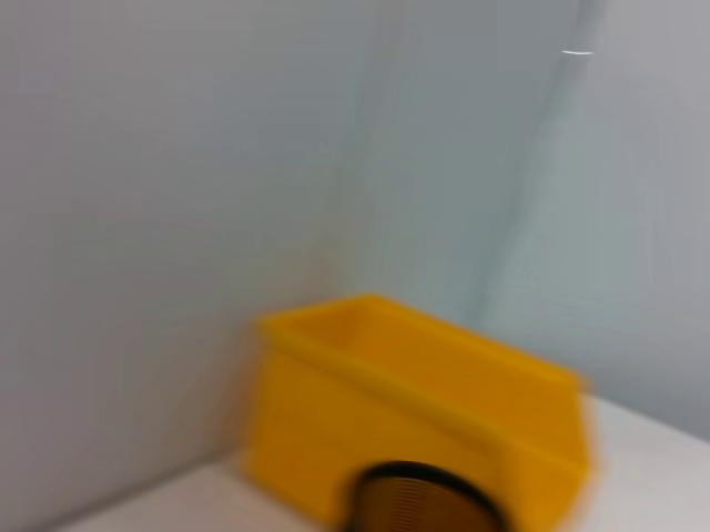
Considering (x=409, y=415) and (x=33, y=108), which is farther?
(x=409, y=415)

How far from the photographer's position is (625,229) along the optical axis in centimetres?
80.5

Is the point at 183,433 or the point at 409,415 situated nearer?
the point at 409,415

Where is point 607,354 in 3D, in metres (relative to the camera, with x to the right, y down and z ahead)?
(0.321, 0.106, 0.840)

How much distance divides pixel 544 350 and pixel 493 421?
39.9cm

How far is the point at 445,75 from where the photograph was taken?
571 millimetres

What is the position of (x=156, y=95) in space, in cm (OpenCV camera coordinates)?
(-9.5, -8.7, 34.0)

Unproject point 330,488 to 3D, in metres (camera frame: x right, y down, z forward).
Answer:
(-0.011, 0.142, 0.437)

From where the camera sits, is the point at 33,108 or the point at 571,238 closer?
the point at 33,108

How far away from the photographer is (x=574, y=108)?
0.80 metres

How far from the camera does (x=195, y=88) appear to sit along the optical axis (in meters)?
0.36

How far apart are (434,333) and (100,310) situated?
25.8 centimetres

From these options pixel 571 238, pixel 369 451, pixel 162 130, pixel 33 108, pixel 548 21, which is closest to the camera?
pixel 33 108

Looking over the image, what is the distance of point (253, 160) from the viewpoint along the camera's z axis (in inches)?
16.26

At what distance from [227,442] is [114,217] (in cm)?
22.3

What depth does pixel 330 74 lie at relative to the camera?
1.457 ft

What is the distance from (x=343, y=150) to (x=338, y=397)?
0.586ft

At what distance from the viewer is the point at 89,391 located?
1.222 feet

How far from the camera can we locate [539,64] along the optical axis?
73.1cm

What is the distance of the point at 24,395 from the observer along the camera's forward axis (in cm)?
34.0

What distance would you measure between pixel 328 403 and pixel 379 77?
23.7 cm

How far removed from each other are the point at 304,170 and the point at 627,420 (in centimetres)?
49.1

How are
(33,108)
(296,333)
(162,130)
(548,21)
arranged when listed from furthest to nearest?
(548,21) → (296,333) → (162,130) → (33,108)
